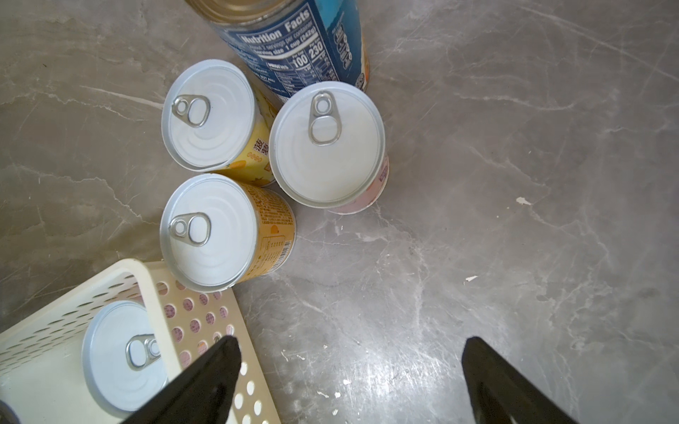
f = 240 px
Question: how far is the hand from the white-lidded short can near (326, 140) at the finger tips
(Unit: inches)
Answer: 4.4 in

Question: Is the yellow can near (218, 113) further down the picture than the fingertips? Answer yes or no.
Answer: no

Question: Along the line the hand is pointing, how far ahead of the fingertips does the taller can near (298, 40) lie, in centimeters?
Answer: 8.4 cm

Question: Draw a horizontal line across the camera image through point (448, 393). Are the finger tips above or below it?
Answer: above

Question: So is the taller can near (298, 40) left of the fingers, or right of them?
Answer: left

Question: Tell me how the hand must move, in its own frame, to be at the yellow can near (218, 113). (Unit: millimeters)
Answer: left: 92 mm, up: 71 mm and forward: 117 mm

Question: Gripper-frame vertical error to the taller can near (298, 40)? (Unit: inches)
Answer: up: 4.2 in

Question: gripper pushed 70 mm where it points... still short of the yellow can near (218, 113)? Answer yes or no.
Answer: yes

